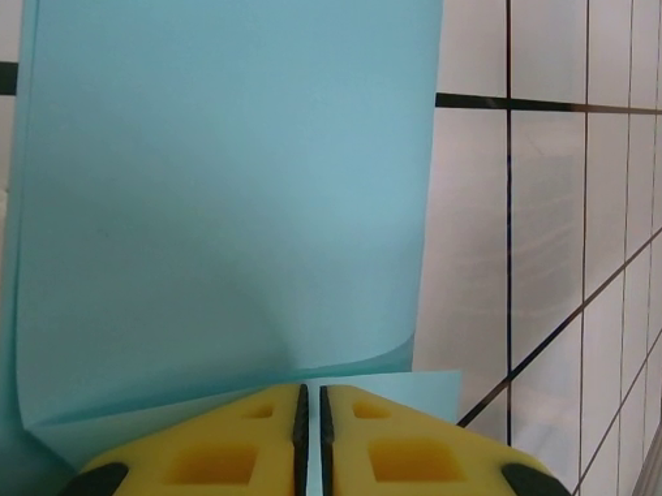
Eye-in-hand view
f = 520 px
left or right from the jaws to the teal-blue paper near [214, 237]:
left
the teal-blue paper near [214, 237] offset from the jaw tips along pointing direction (centimeters):
0.6
Own-frame vertical fingertip shift toward the teal-blue paper near [214, 237]:
up
